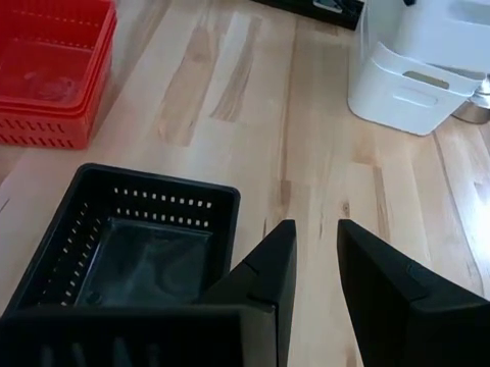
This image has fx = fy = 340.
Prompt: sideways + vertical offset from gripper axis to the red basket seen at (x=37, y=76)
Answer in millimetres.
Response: 259 millimetres left; 39 millimetres up

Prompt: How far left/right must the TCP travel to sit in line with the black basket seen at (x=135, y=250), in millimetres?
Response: 131 millimetres left

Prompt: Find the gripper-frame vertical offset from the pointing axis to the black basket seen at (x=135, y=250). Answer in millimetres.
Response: 82 millimetres down

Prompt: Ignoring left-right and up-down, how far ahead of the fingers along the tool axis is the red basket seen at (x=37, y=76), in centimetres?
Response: Approximately 24.1 centimetres

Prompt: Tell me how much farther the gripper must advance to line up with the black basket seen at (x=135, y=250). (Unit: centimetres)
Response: Approximately 12.5 centimetres

